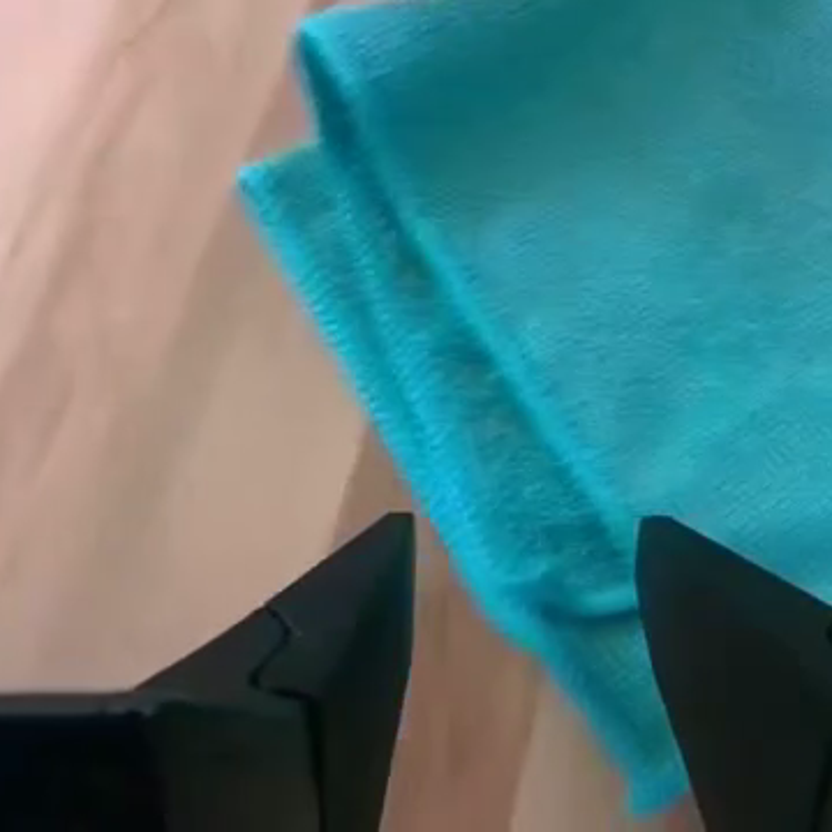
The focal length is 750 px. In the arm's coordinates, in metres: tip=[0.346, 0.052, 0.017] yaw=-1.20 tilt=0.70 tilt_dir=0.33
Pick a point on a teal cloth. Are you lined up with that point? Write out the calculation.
Teal cloth: at (731, 280)
Going straight down, the gripper lands at: (525, 580)
Gap right in the picture ≈ 0.043 m
Gap up in the picture ≈ 0.059 m
Picture right, in the arm's axes = (cos(yaw), sin(yaw)) = (cos(-1.20), sin(-1.20)) = (0.362, -0.932)
Picture up, in the arm's axes = (-sin(yaw), cos(yaw)) = (0.932, 0.362)
Move = gap right × picture right + gap up × picture up = 0.043 × (0.362, -0.932) + 0.059 × (0.932, 0.362) = (0.071, -0.019) m
Target = tip + move = (0.346, 0.052) + (0.071, -0.019) = (0.417, 0.033) m
Length of the move = √(0.071² + (-0.019)²) = 0.073 m
Lined up (within 0.02 m)? 0.073 ≥ 0.02, so no
